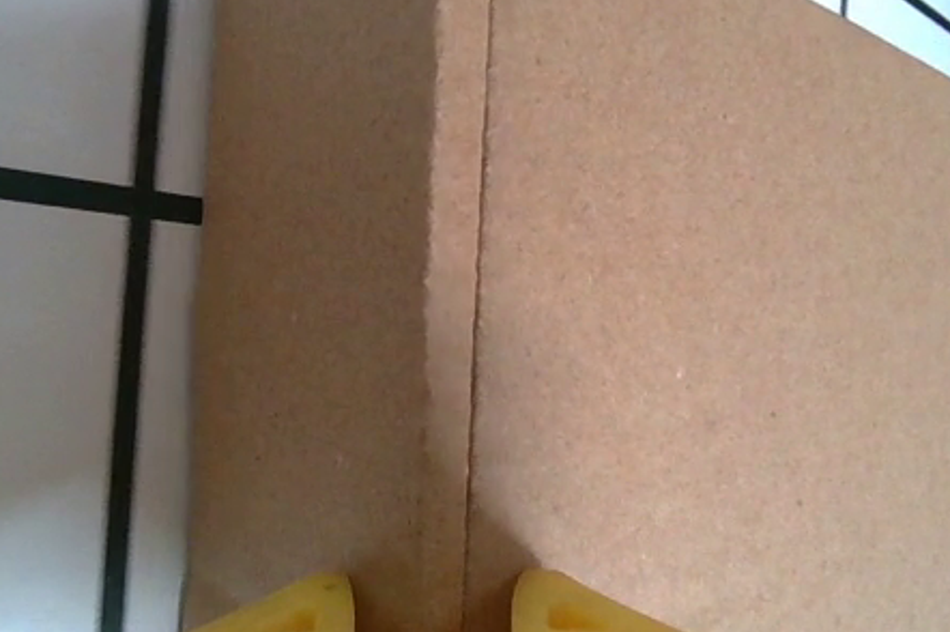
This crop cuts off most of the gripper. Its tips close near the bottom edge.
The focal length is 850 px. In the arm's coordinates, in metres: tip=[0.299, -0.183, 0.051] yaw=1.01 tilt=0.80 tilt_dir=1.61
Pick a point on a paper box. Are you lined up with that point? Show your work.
Paper box: at (755, 332)
Where the gripper would land if lowered vertically: (419, 624)
Error right in the image ≈ 0.053 m
Error up in the image ≈ 0.031 m
Image right, in the arm's axes = (cos(yaw), sin(yaw)) = (cos(1.01), sin(1.01)) = (0.532, 0.847)
Image up, in the arm's axes = (-sin(yaw), cos(yaw)) = (-0.847, 0.532)
Move = error right * image right + error up * image up = 0.053 * (0.532, 0.847) + 0.031 * (-0.847, 0.532) = (0.002, 0.061) m
Target = tip + move = (0.299, -0.183) + (0.002, 0.061) = (0.301, -0.122) m
Distance to move = sqrt(0.002^2 + 0.061^2) = 0.061 m
Lined up (within 0.02 m)? 0.061 >= 0.02, so no
